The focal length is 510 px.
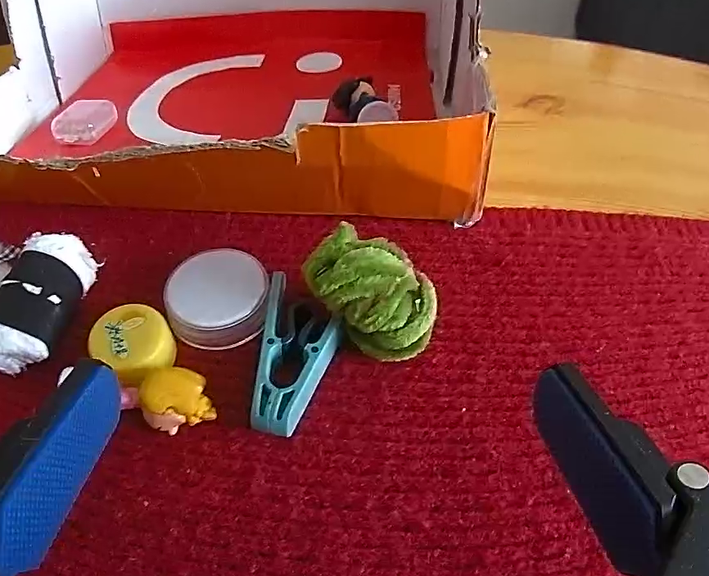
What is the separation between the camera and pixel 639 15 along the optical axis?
31.10 inches

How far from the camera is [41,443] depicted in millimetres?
74

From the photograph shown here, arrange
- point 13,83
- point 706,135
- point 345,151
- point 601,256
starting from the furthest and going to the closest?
1. point 706,135
2. point 13,83
3. point 601,256
4. point 345,151

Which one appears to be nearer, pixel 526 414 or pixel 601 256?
pixel 526 414

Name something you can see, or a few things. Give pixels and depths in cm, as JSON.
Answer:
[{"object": "small blonde doll", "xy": [173, 408], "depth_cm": 13.9}, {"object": "round white tin", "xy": [218, 297], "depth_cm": 17.2}, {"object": "open orange cardboard box", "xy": [394, 174], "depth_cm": 19.0}, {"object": "black-and-white plush roll", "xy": [38, 301], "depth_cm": 15.6}, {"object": "teal clip", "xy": [291, 375], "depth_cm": 15.5}, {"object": "yellow cap", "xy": [132, 342], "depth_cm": 15.6}]

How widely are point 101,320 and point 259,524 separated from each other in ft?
0.289

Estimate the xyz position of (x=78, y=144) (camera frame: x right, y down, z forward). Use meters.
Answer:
(-0.158, -0.078, 0.249)

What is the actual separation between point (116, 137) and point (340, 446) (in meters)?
0.220

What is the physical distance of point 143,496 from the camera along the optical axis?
0.434 ft

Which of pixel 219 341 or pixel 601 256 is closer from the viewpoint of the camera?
pixel 219 341

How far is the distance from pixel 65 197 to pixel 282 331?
13.9 cm

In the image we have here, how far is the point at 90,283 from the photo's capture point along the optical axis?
18.2cm

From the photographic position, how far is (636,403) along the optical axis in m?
0.153

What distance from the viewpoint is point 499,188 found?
24.1cm

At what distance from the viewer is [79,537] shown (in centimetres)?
12.0

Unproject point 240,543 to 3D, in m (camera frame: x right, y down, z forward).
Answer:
(-0.030, 0.072, 0.125)

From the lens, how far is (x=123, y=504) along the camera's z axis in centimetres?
13.0

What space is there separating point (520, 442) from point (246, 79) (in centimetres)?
27.9
